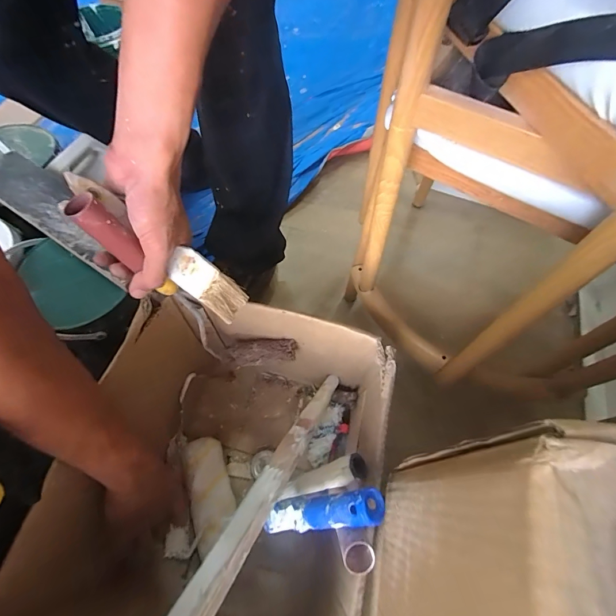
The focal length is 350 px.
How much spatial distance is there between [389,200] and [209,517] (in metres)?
0.48

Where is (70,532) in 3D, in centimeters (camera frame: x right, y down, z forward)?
(-24.1, 22.8, 35.9)

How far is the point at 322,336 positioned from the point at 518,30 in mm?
335

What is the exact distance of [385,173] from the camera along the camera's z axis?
362 millimetres

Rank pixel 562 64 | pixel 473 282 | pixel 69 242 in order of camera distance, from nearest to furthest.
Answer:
pixel 562 64 < pixel 69 242 < pixel 473 282

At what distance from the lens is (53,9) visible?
0.41 m

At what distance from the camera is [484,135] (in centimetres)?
27.7

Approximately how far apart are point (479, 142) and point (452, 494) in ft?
0.85

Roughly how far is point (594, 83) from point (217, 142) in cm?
32.8

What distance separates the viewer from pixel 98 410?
315 mm

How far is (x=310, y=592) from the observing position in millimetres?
489

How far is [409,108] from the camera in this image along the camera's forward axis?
288 millimetres

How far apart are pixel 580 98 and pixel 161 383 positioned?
523mm

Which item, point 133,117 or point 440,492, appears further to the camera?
point 133,117

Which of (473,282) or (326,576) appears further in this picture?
(473,282)

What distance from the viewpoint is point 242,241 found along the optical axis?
0.55 meters

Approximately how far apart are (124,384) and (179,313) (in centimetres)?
10.7

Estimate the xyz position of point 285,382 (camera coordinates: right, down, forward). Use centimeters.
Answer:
(-4.0, 13.4, 63.0)

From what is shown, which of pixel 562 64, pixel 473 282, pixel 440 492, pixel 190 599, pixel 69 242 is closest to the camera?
pixel 440 492

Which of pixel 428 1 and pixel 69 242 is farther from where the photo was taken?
pixel 69 242

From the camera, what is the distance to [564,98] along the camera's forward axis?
228mm

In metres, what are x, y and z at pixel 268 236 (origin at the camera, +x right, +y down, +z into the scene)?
(-0.063, -0.113, 0.555)

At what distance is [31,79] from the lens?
41.3 cm
